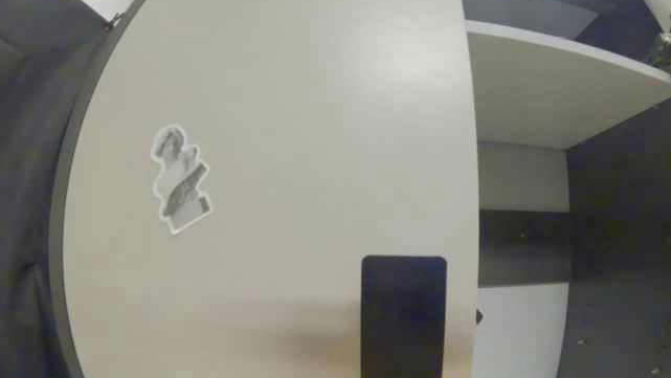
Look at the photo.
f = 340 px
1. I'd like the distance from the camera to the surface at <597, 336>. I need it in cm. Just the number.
31.3
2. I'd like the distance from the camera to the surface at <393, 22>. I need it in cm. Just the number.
19.9
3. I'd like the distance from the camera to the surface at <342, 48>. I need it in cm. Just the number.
19.7
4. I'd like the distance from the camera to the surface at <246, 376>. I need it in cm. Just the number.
16.6
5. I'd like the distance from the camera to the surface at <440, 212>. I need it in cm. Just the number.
17.4
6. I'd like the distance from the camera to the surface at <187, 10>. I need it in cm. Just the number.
21.4
